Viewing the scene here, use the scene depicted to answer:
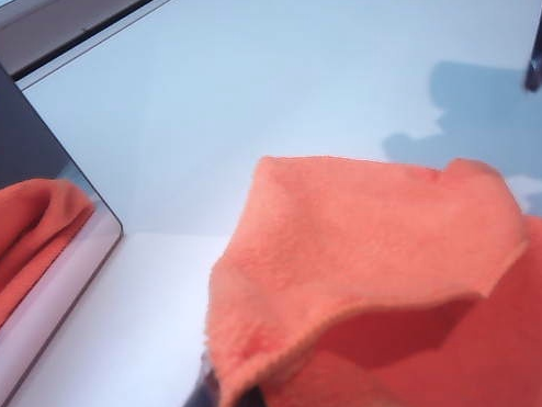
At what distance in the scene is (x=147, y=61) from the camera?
0.451m

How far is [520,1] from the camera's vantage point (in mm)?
504

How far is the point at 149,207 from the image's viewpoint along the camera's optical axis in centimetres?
32.6

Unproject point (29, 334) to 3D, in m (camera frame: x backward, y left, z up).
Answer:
(-0.259, 0.124, -0.067)

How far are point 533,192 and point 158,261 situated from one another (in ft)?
0.788

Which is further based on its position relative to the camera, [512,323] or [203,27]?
[203,27]

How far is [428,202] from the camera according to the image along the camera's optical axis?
0.855ft

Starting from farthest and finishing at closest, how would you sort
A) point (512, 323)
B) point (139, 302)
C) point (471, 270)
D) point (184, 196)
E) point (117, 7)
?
point (117, 7)
point (184, 196)
point (139, 302)
point (512, 323)
point (471, 270)

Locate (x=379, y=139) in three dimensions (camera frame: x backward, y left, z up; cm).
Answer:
(-36.5, -8.0, 4.7)

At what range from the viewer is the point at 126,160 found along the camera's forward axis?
1.178 feet

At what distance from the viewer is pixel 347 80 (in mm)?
421

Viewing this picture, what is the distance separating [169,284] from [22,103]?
0.122 meters

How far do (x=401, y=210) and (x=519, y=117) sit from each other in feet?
0.590

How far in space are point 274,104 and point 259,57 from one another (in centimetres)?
7.5

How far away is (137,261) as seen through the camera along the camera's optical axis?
29.7 centimetres

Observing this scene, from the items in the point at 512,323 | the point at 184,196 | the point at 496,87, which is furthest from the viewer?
the point at 496,87

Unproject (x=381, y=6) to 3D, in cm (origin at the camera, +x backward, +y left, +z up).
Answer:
(-51.5, -11.5, 20.6)

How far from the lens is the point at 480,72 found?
0.417 m

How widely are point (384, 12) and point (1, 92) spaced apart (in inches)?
15.28

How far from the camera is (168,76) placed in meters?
0.434

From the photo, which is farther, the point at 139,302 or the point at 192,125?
the point at 192,125

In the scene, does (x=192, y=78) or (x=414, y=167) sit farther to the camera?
(x=192, y=78)

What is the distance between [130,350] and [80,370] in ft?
0.080
